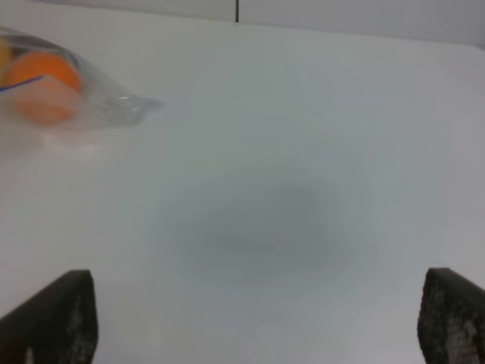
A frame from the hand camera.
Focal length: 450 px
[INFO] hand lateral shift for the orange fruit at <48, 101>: 194 millimeters to the left
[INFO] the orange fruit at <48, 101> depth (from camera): 457 millimeters
